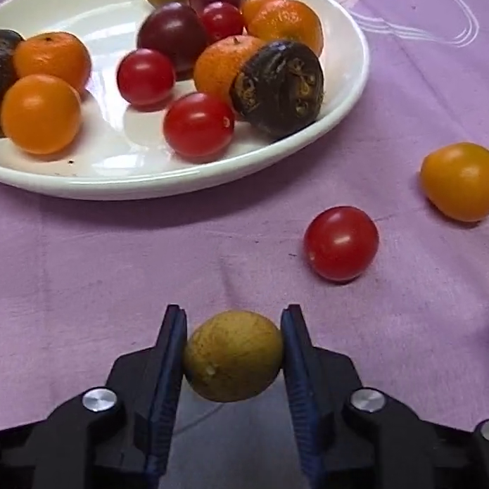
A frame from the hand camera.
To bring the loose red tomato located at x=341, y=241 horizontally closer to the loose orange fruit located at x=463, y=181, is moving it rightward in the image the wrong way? no
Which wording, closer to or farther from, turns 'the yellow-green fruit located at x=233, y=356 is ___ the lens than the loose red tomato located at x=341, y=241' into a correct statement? closer to
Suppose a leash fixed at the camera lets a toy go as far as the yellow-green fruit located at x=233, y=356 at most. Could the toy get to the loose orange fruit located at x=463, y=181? no
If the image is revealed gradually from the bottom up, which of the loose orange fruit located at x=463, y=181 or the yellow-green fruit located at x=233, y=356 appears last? the loose orange fruit
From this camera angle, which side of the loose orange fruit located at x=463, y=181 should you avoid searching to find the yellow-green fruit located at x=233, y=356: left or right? right
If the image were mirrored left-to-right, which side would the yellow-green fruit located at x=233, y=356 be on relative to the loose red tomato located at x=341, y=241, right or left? right
